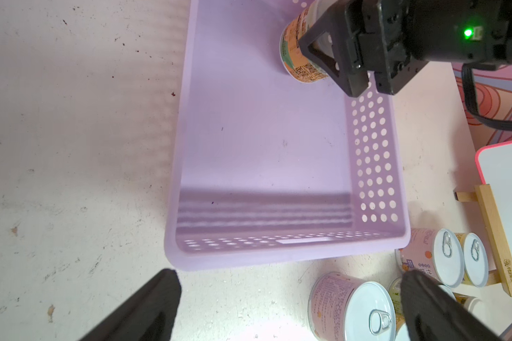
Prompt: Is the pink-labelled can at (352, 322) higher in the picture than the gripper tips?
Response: No.

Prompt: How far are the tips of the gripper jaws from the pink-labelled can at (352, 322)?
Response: My estimate: 18.6 centimeters.

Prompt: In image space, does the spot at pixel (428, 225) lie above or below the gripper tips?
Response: In the picture, the spot at pixel (428, 225) is above the gripper tips.

